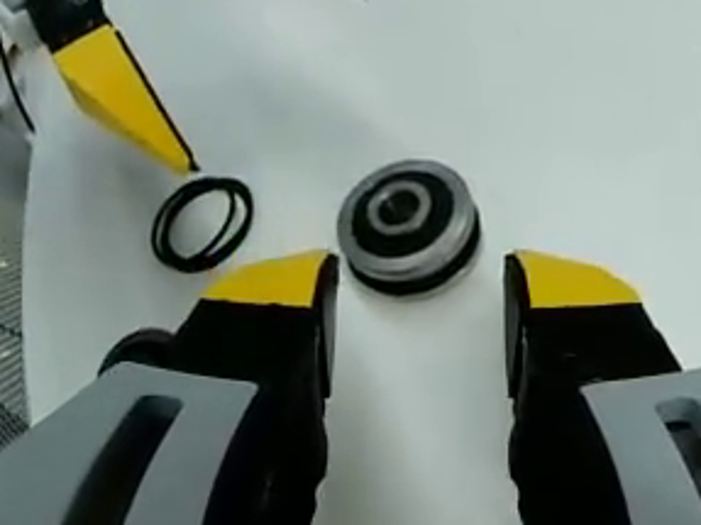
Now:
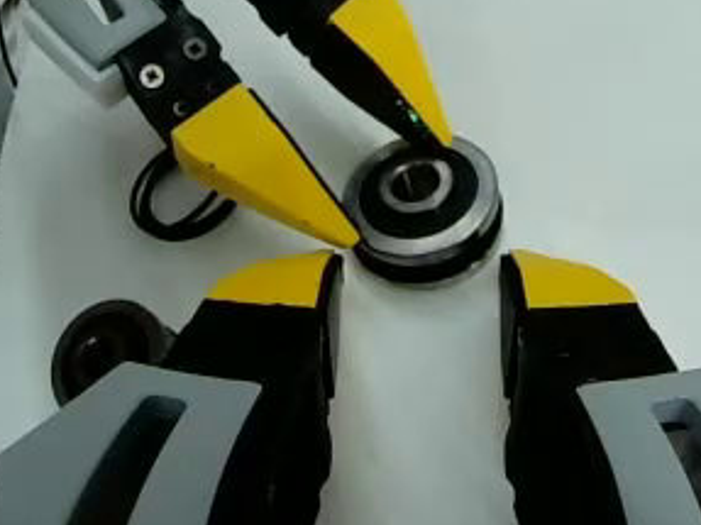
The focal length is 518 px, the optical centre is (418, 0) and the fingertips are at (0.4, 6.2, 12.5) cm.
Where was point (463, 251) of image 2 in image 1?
[445, 264]
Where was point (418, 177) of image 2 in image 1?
[401, 201]
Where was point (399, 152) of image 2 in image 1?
[383, 181]
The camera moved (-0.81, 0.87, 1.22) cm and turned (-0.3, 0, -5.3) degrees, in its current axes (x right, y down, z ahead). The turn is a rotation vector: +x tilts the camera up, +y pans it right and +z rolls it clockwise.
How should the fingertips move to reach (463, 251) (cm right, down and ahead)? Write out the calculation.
In image 1: (445, 264)
Lens distortion: too large to triangulate
Depth by eye: about 11.8 cm
Right of the camera: about 1.1 cm
Down from the camera: about 6.2 cm
From the fingertips = (right, down, depth) - fingertips = (1.1, 6.2, 11.8) - (0.4, 6.2, 12.5) = (0.7, 0.0, -0.7) cm
Is that point where the fingertips would close? yes
